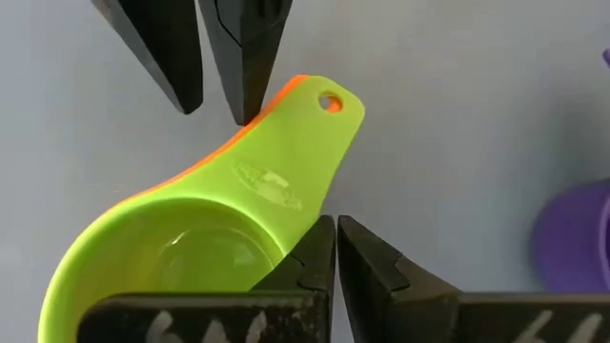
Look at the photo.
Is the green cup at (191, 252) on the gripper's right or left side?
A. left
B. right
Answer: A.
